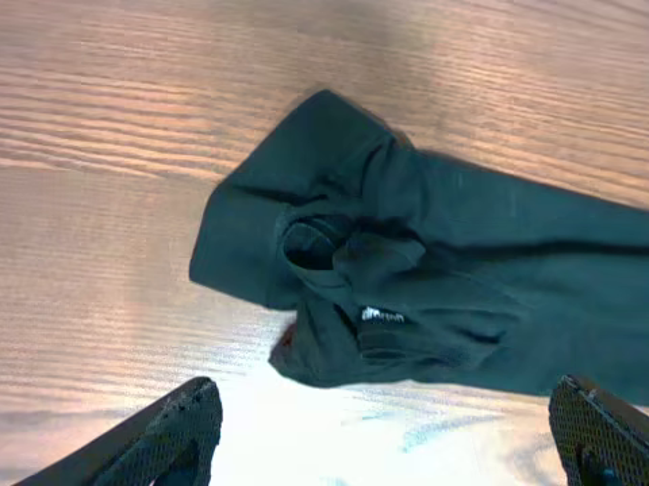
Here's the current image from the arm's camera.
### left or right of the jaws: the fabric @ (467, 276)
Should be right.

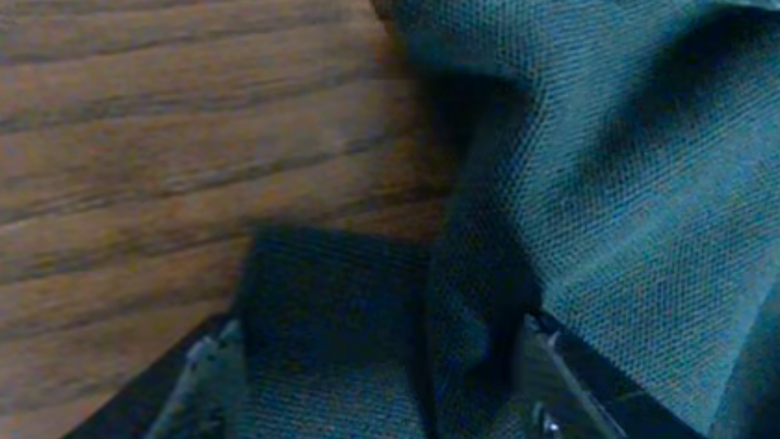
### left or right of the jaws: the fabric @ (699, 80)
Should be right.

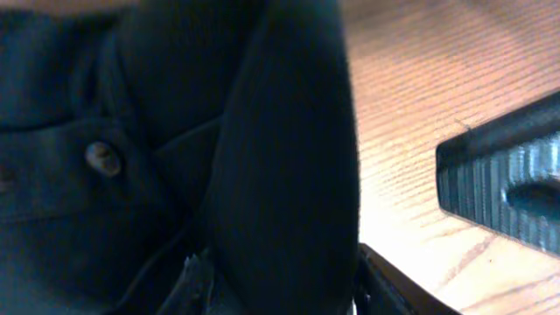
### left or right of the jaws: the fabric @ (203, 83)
Should be left.

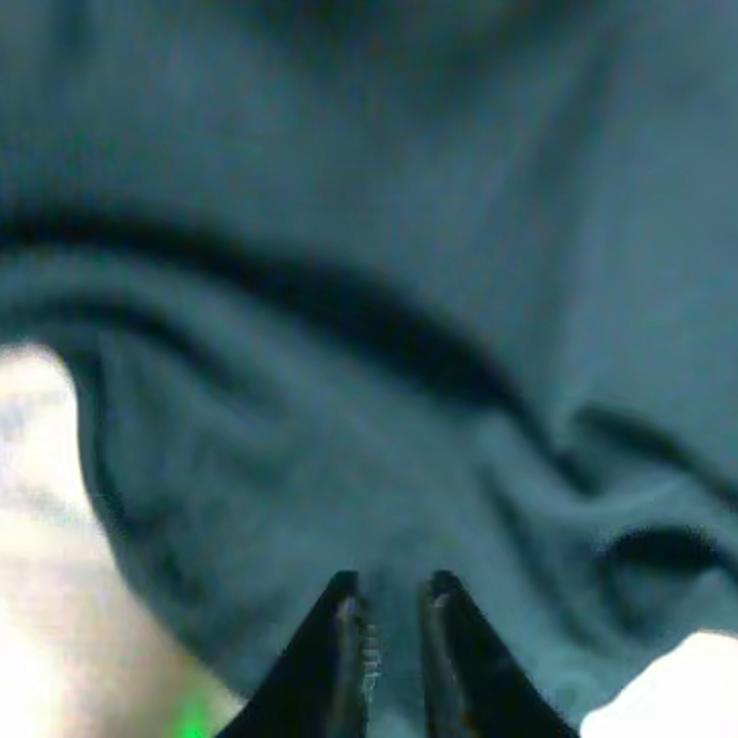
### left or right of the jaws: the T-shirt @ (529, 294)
Should be right.

